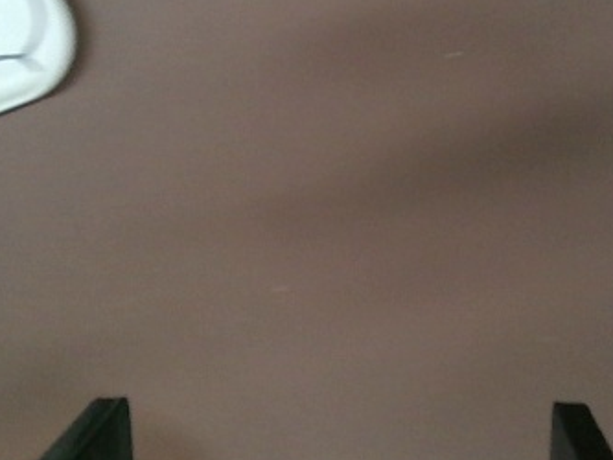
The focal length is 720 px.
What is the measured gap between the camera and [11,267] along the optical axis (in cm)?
40.3

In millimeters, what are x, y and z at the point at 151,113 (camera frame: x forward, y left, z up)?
(372, 78, 60)

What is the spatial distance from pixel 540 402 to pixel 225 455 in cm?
19.4

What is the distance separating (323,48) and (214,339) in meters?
0.17

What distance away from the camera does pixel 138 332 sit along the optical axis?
0.42 m

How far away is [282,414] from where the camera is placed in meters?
0.44

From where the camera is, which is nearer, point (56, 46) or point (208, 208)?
point (56, 46)

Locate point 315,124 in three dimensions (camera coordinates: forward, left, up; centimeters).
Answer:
(37.4, -0.5, 5.6)

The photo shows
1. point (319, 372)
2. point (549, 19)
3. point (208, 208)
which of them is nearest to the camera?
point (549, 19)

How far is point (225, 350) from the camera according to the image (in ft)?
1.39

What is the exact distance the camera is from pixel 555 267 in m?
0.41

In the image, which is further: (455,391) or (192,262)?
(455,391)

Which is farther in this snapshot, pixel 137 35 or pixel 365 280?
pixel 365 280

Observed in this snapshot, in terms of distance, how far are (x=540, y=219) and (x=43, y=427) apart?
0.31m

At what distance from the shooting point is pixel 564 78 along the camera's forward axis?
365 millimetres

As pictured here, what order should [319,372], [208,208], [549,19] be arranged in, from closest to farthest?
[549,19], [208,208], [319,372]

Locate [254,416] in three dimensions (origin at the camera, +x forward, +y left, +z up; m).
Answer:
(0.439, 0.029, -0.109)

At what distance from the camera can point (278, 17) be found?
1.162ft

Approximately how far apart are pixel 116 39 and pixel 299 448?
25.9cm

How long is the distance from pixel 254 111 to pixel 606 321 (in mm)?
243

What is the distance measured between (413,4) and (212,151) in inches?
5.09

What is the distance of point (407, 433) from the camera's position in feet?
1.46

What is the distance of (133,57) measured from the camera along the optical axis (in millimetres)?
362
